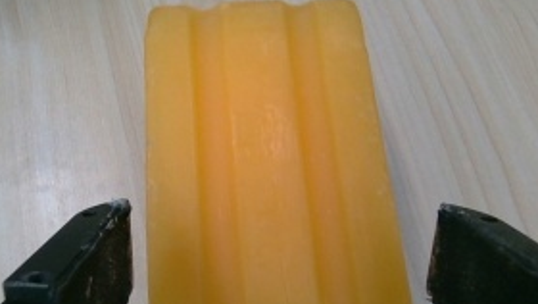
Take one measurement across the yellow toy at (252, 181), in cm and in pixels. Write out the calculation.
Real size ~ 7.0 cm
Opposite edges: (146, 188), (388, 174)
Size in the image = sqrt((388 - 146)**2 + (188 - 174)**2) = 242 px
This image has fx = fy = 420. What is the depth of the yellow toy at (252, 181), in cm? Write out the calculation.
Distance from the camera = focal length * real size / size in the image = 420 * 7.0 / 242 = 12.1 cm
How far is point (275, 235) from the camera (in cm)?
11.6
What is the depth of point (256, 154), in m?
0.122
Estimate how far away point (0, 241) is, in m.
0.202
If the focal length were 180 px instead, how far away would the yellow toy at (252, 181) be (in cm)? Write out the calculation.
Distance from the camera = focal length * real size / size in the image = 180 * 7.0 / 242 = 5.2 cm
